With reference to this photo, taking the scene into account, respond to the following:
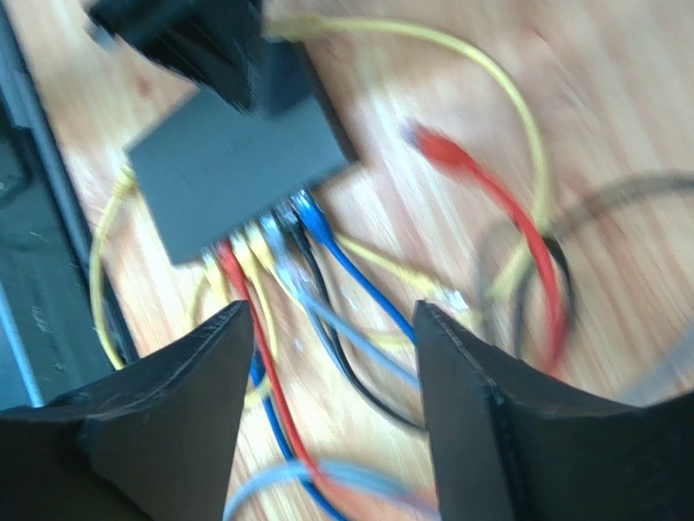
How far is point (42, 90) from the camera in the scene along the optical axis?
1.382 ft

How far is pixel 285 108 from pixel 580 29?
0.167 meters

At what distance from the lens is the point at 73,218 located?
42.2 cm

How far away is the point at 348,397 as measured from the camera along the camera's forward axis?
0.322m

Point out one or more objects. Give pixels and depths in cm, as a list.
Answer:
- red plug [432,144]: 27.8 cm

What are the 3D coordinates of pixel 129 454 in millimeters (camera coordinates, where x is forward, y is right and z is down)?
(63, -30, 27)

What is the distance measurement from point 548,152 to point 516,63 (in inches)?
2.02

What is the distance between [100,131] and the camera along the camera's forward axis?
39.4cm

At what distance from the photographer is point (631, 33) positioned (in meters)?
0.231

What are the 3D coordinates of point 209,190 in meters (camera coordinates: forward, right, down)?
(0.320, -0.096, -0.048)

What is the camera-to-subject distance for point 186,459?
85 millimetres

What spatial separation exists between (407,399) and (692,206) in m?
0.188

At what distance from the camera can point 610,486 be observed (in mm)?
48

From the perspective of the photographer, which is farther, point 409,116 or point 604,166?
point 409,116

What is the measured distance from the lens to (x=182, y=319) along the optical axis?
379 mm

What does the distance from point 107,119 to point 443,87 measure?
287 mm

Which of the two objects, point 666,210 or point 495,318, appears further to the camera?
point 495,318

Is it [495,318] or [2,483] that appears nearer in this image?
[2,483]
